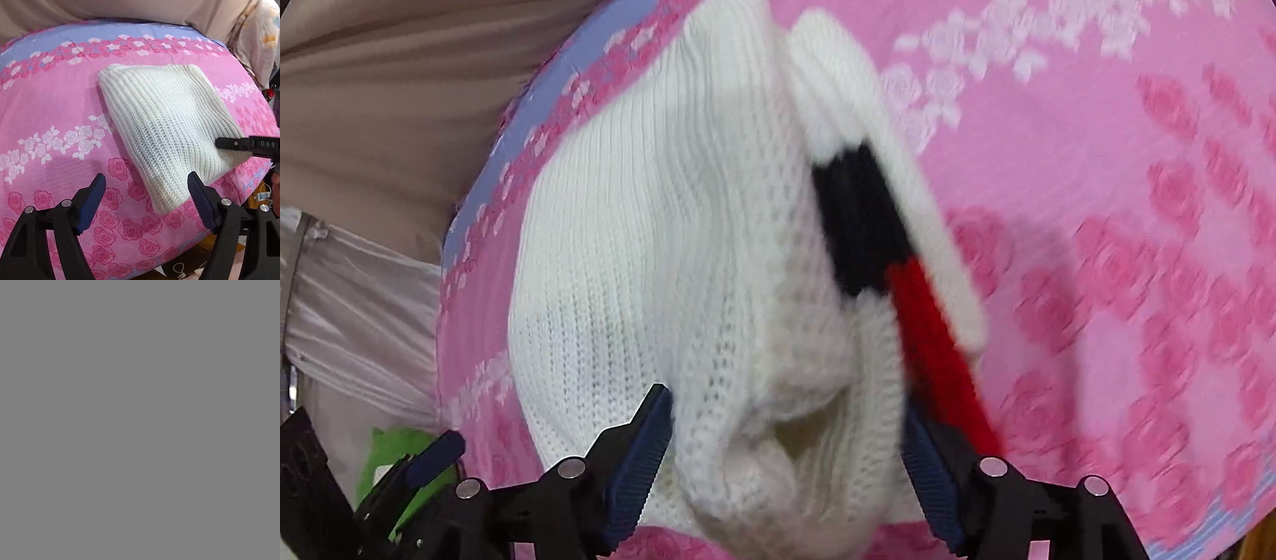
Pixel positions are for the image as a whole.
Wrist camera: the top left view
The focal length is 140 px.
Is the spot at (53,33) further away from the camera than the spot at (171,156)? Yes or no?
Yes
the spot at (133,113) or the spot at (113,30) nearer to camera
The spot at (133,113)
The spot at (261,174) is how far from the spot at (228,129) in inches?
9.0 inches
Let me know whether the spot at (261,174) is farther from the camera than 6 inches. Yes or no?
Yes
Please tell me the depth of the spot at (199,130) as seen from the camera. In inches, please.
8.2 inches
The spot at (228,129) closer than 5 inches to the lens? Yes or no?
No
